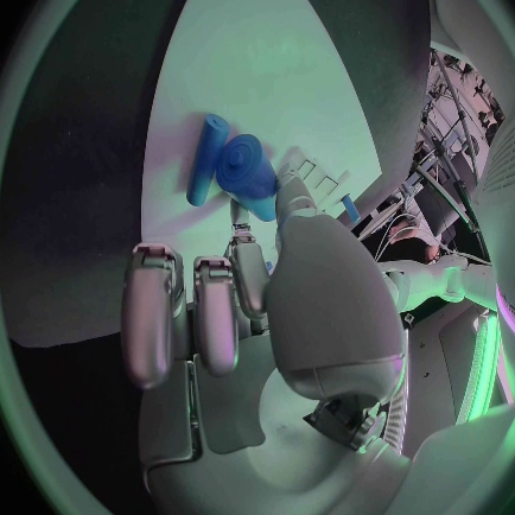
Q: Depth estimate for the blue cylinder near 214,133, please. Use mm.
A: approx. 72 mm
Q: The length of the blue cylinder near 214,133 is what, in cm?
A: approx. 5.0 cm
